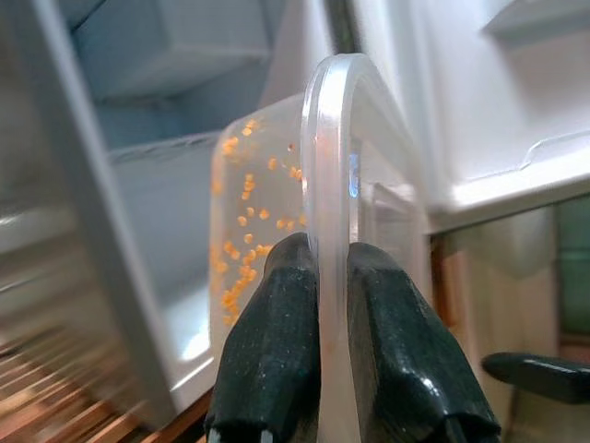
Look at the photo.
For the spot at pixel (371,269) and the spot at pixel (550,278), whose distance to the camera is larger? The spot at pixel (550,278).
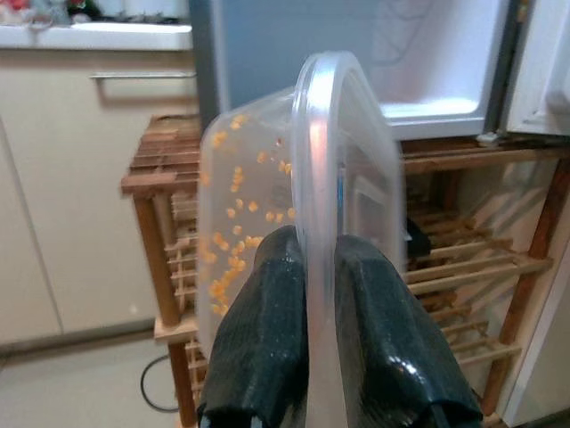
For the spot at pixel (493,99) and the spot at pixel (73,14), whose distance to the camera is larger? The spot at pixel (73,14).
